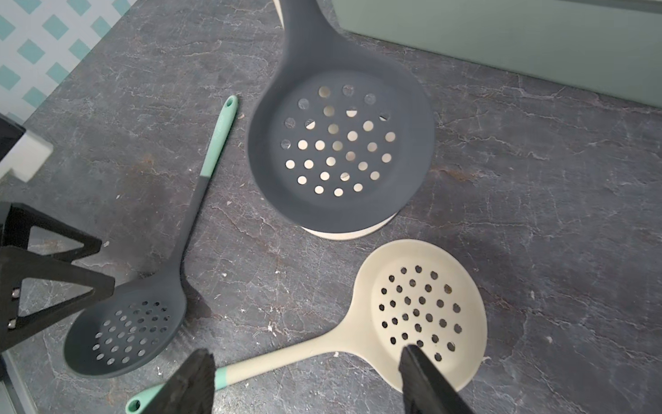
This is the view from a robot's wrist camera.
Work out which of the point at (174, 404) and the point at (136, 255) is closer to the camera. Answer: The point at (174, 404)
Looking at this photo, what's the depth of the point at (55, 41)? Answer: 51.7 cm
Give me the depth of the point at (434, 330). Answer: 23.4 cm
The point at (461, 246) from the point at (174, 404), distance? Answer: 25.8 cm
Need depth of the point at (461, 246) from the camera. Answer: 27.9 cm
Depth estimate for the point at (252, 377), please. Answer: 26.9 cm
